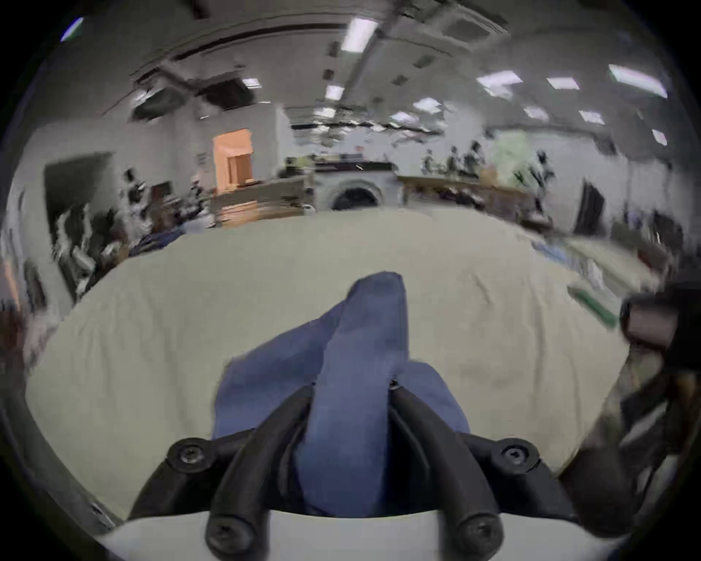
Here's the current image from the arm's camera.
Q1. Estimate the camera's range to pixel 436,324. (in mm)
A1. 280 millimetres

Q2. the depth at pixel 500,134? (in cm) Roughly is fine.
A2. 349 centimetres

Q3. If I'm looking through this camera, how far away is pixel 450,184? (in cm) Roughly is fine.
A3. 146 centimetres

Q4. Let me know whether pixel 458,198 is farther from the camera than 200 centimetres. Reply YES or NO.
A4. YES

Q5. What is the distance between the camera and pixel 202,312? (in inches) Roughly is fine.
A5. 13 inches

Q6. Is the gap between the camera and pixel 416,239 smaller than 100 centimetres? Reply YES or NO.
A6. YES

